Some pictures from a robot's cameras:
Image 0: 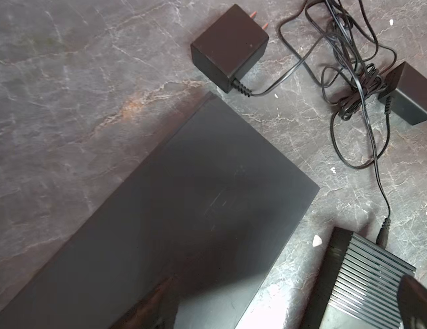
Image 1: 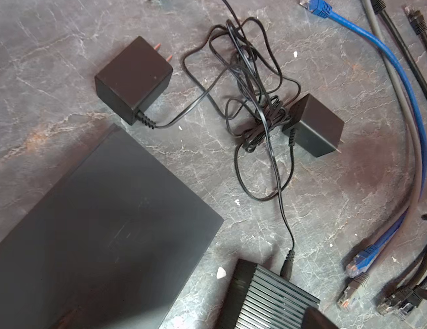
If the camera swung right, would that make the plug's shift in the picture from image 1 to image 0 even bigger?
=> no
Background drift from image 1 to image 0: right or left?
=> right
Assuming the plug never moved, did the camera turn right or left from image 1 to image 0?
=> left
